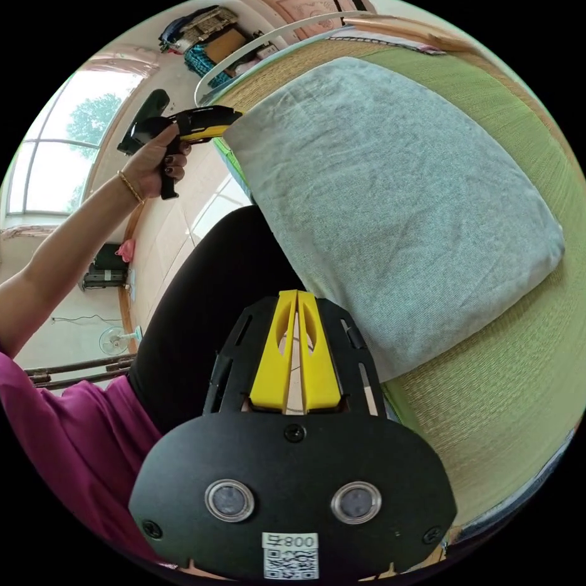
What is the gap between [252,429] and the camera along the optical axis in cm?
4.4

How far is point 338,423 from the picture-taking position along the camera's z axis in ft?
0.150

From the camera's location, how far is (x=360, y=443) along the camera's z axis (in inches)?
1.57

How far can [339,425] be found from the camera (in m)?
0.045

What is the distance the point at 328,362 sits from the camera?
0.073 metres

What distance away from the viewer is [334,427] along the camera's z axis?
44 millimetres

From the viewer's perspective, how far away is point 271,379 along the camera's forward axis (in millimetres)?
66

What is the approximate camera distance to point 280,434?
4.3 cm

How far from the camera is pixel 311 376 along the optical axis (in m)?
0.067

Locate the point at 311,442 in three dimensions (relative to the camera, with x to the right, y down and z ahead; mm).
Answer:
(5, 44, 41)

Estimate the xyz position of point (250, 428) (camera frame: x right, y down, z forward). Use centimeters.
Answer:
(-1.3, 4.2, 4.4)
